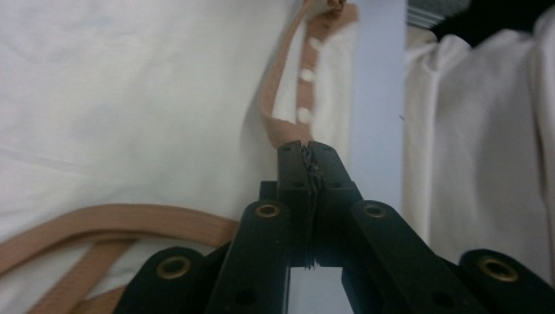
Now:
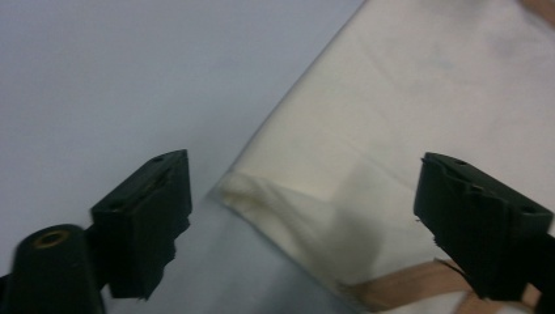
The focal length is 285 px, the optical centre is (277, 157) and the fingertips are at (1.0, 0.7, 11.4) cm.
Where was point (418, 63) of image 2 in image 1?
[65, 26]
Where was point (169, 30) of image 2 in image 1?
out of view
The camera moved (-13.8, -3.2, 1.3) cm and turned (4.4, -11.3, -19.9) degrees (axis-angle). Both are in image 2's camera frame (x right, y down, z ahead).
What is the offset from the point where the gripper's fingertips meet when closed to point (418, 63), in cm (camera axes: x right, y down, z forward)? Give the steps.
Same point in image 1: (65, 26)
Lens distortion: small
Without the rotation = (65, 26) rotated by (-4.4, 11.3, 19.9) degrees = (191, 16)
Shift in x = 191 - 418 = -227 px
Pixels from centre = 191 - 277 = -86 px
Depth = (focal length * move right - pixels from centre * move ahead) / shift = (285 * (-13.8) - (-86) * 1.3) / (-227) = (-3933 - (-111.8)) / (-227) = -3821.2 / (-227) = 16.8 cm
Right of the camera = (x - centre x) * depth / focal length = (418 - 277) * 16.8 / 285 = 8.3 cm
Down from the camera = (y - centre y) * depth / focal length = (63 - 157) * 16.8 / 285 = -5.5 cm
Offset = (right, down, depth) - fingertips = (8.3, -5.5, 16.8) - (1.0, 0.7, 11.4) = (7.3, -6.2, 5.4) cm
Would closing now pinch that exact spot? no
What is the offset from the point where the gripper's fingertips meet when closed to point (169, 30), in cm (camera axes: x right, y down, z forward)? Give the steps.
Same point in image 1: out of view, so can't triangulate
Depth by eye ~ 17.1 cm
Right of the camera = (x - centre x) * depth / focal length = (169 - 277) * 17.1 / 285 = -6.5 cm
Down from the camera = (y - centre y) * depth / focal length = (30 - 157) * 17.1 / 285 = -7.6 cm
Offset = (right, down, depth) - fingertips = (-6.5, -7.6, 17.1) - (1.0, 0.7, 11.4) = (-7.5, -8.3, 5.7) cm
Would closing now pinch that exact spot? no
